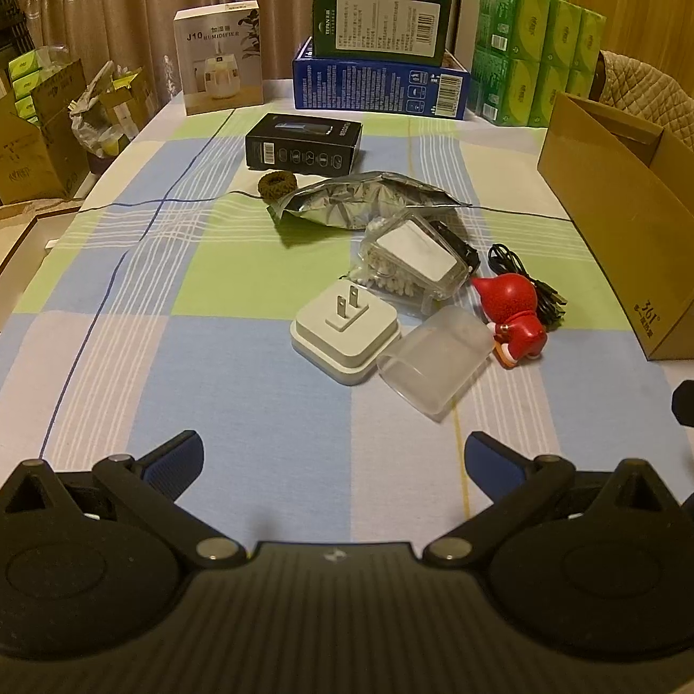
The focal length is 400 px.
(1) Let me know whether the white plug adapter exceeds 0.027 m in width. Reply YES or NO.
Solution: YES.
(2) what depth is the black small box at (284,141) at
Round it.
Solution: 0.41 m.
